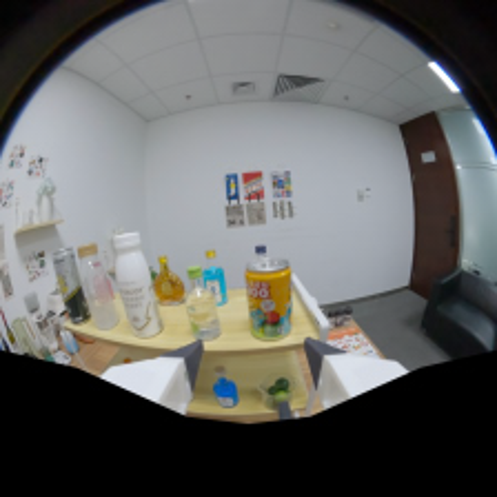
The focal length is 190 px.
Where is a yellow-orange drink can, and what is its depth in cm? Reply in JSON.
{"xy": [267, 280], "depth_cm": 20.5}
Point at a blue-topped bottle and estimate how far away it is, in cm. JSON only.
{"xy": [214, 280], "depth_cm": 32.1}
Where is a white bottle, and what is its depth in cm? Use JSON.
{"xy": [134, 280], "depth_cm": 21.7}
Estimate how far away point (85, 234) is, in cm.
100.6
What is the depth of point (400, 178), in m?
1.89
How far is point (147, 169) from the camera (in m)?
1.88
